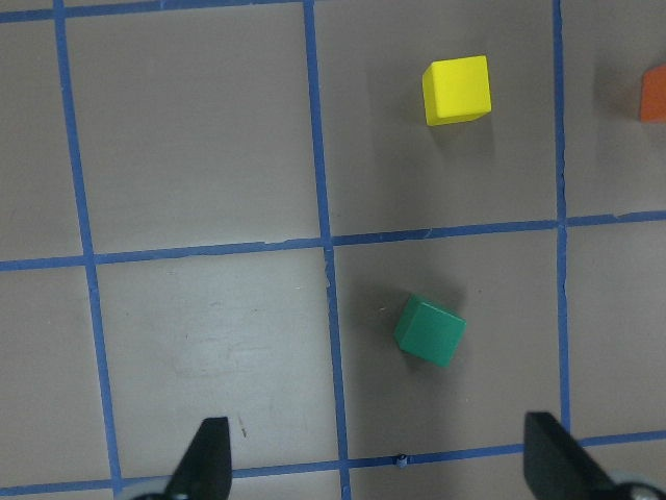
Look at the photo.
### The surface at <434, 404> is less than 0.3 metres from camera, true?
no

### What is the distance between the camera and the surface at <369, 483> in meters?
0.517 metres

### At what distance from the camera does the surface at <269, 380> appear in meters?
0.502 metres

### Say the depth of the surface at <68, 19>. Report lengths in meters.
0.461 metres

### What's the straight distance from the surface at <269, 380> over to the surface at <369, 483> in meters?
0.157 metres

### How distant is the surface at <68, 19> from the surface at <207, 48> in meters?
0.135 metres

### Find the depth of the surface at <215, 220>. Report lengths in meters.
0.484 metres

